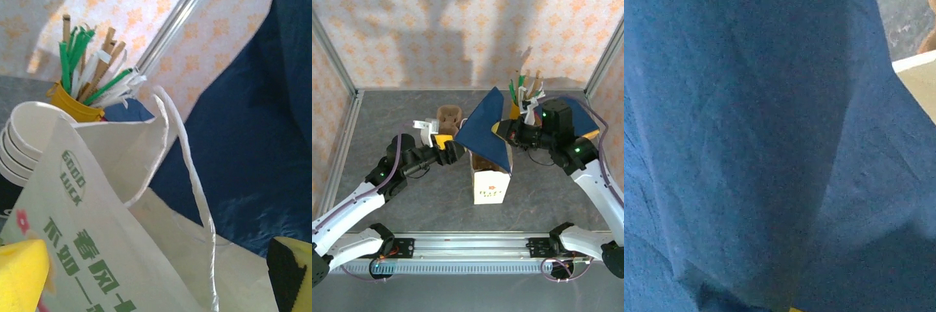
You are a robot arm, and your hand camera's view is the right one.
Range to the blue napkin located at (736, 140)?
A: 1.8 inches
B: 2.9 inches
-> B
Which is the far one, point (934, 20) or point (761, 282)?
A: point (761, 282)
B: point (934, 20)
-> B
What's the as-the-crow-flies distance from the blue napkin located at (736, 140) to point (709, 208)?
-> 0.6 inches
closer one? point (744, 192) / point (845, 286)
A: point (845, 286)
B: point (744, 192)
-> B
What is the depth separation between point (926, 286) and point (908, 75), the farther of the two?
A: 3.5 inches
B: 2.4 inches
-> B
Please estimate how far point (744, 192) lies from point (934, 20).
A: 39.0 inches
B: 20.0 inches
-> B
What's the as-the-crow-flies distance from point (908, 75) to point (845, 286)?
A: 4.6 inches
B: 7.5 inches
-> A
